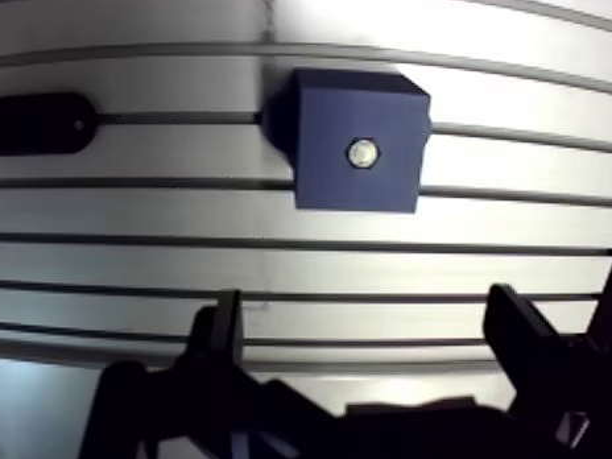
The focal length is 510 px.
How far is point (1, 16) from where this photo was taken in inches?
11.60

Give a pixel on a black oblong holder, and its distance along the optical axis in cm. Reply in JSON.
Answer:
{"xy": [32, 124], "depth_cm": 32.3}

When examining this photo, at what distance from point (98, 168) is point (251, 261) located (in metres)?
0.141

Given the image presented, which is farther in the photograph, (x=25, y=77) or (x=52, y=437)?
(x=52, y=437)

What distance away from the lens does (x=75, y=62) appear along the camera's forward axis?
31.9 centimetres

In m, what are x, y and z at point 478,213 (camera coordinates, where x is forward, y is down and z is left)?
(0.391, -0.014, -0.138)

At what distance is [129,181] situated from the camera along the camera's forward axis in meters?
0.369

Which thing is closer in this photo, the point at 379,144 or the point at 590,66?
the point at 379,144

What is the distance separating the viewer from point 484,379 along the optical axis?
0.465 meters

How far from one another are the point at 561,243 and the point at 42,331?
485mm

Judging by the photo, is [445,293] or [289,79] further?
[445,293]

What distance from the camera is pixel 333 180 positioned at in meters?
0.296

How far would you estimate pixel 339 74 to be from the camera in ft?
1.024

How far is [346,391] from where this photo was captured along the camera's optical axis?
464mm

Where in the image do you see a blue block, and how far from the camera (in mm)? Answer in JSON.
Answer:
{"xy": [325, 166], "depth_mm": 292}

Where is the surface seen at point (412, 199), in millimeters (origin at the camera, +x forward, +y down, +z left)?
(304, -18, -65)

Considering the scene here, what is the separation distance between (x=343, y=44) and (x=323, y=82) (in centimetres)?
5.6

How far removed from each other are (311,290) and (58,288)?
0.224 meters

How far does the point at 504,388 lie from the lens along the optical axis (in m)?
0.473
